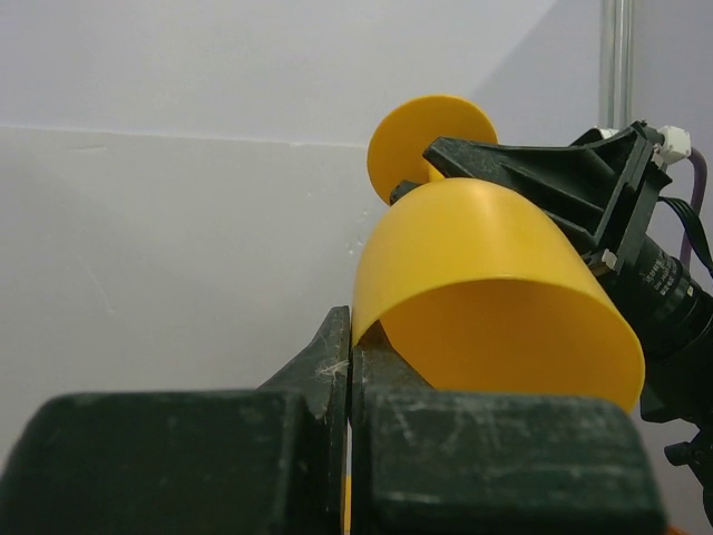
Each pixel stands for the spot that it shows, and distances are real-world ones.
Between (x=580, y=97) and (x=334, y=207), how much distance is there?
43.9 cm

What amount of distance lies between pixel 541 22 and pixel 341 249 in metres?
0.442

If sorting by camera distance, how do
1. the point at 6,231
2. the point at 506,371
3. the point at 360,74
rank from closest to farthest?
the point at 506,371 → the point at 6,231 → the point at 360,74

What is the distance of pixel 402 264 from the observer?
12.5 cm

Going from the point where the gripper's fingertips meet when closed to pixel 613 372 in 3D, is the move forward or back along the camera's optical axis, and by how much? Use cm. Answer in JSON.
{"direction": "back", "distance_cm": 2.4}

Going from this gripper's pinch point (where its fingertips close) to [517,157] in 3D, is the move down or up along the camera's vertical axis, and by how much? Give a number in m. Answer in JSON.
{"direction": "up", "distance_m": 0.070}

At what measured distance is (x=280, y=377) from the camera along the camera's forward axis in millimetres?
88

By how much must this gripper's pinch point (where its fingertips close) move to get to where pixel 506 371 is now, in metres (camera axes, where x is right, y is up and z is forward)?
(0.057, -0.021, 0.010)

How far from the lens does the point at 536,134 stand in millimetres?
623

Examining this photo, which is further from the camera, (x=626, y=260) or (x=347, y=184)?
(x=347, y=184)

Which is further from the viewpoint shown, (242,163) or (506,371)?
(242,163)

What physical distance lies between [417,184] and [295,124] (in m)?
0.277

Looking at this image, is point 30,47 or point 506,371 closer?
point 506,371

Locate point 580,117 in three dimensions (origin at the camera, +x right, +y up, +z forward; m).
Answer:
(0.342, 0.232, 0.659)

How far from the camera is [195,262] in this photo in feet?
1.449

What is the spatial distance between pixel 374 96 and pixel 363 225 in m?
0.153

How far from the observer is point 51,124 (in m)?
0.383

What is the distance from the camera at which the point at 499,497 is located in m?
0.030

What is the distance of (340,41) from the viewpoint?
49.1 cm

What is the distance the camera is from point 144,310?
16.69 inches

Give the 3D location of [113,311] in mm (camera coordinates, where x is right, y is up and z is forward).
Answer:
(-232, -40, 412)

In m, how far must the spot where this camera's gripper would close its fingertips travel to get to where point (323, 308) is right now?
0.358

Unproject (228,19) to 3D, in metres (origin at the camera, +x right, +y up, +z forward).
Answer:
(-0.130, 0.254, 0.440)

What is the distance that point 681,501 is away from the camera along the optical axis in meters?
0.622

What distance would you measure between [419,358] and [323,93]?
401 mm

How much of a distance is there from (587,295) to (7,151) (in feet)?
1.497

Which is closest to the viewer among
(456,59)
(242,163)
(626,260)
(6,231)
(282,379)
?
(282,379)
